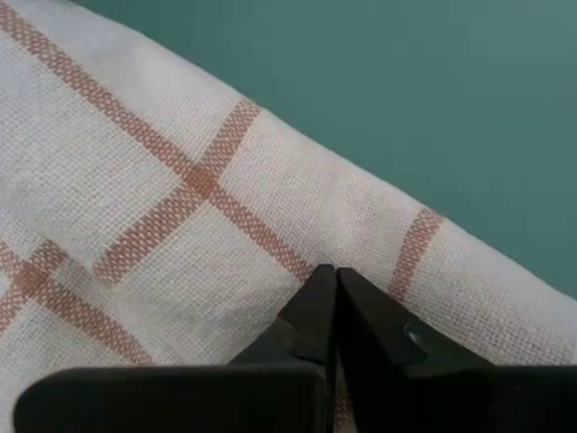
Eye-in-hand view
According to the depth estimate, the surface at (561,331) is 9.0 cm from the camera.
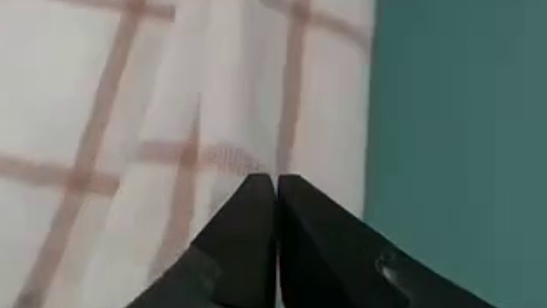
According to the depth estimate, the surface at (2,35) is 18.6 cm from the camera.
